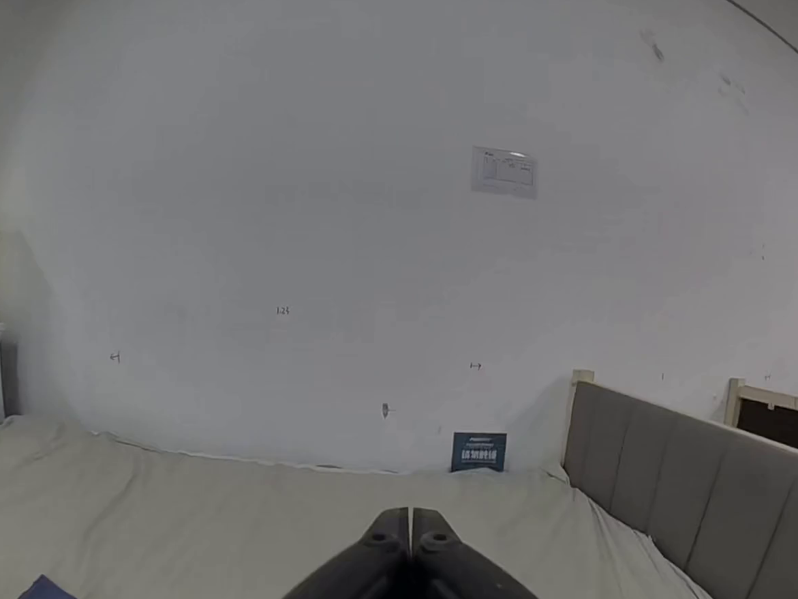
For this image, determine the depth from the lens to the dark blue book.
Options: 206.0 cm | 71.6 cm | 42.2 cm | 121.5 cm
121.5 cm
